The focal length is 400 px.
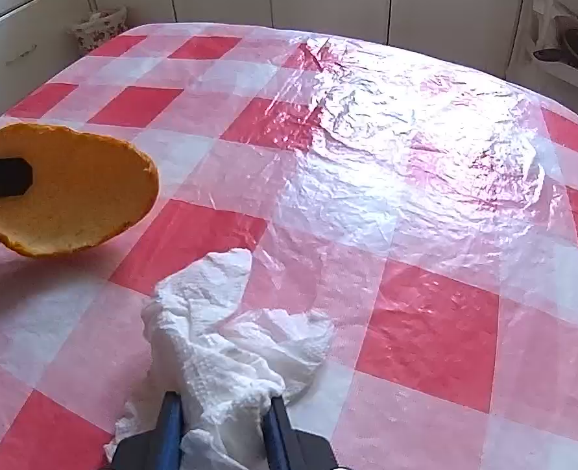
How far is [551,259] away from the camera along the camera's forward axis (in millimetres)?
174

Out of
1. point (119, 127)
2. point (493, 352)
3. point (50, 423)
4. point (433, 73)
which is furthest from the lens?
point (433, 73)

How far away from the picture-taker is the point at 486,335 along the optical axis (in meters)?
0.144

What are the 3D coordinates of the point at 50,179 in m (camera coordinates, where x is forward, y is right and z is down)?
(0.152, -0.102, -0.028)

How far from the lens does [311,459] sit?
0.265 feet

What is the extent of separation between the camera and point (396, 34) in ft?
3.477

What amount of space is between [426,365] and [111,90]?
0.964 ft

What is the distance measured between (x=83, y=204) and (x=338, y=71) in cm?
22.1

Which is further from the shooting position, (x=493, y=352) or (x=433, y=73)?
(x=433, y=73)

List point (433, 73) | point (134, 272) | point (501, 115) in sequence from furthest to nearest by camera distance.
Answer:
point (433, 73) → point (501, 115) → point (134, 272)

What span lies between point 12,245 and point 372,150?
0.191m

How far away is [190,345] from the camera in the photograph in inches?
4.25

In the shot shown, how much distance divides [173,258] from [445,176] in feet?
0.496

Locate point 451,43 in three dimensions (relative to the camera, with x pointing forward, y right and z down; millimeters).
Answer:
(1002, 484, -570)

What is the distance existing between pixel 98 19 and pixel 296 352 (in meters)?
1.531

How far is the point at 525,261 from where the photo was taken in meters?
0.172

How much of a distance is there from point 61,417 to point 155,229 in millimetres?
95

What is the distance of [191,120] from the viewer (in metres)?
0.246

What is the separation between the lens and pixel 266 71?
294 mm

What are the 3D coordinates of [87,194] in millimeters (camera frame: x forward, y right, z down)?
(158, -86, -20)

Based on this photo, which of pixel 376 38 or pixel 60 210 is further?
pixel 376 38

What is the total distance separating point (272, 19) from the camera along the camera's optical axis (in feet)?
3.836

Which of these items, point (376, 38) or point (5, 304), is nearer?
point (5, 304)
